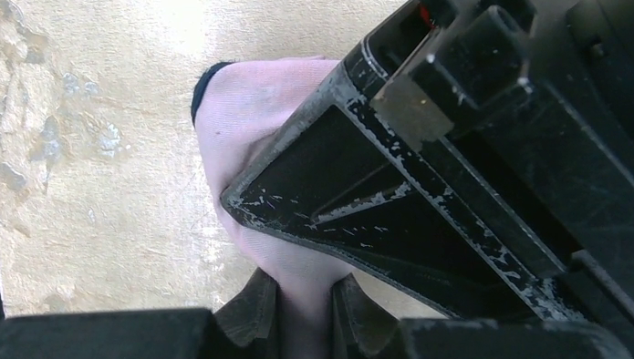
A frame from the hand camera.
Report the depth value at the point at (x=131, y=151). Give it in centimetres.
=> Close to 15.3 cm.
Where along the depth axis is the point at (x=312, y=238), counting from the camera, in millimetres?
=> Maybe 111 mm.
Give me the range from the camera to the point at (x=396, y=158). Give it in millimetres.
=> Somewhere near 67 mm.
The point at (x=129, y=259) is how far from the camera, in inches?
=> Roughly 6.3 in.
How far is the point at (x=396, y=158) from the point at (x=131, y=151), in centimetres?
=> Straight line: 12.2 cm.
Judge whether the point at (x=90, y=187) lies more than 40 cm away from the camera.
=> Nope
